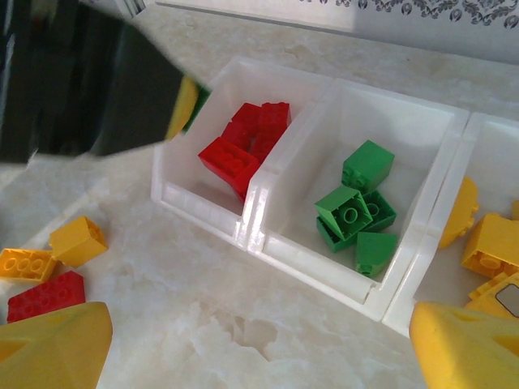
### If the photo is flipped horizontally, on which side of the green brick at pixel (366, 168) would the orange lego at pixel (78, 242) appear: left or right?
A. right
B. left
A

### A crop window starts centred on the image; to bring it closer to the orange lego at pixel (78, 242), should it slide left or right?
A. left
B. right
A

### Mirror this picture across its horizontal midline: is the green brick at pixel (366, 168) now right or left of centre?
A. left
B. right
B

